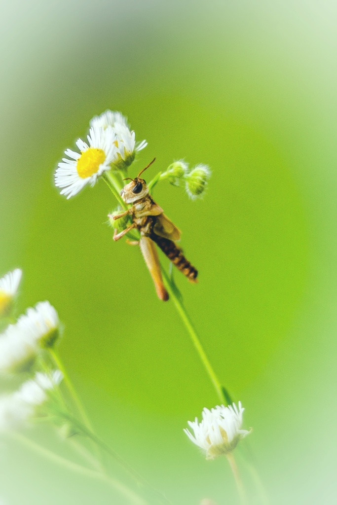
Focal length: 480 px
Question: Please estimate how far the white flower cluster near (98,153) lies from the flower bud near (197,181).
Answer: 1.5 cm.

Question: what is distance of the flower bud near (197,181) to the camera
Answer: 7.4 cm.

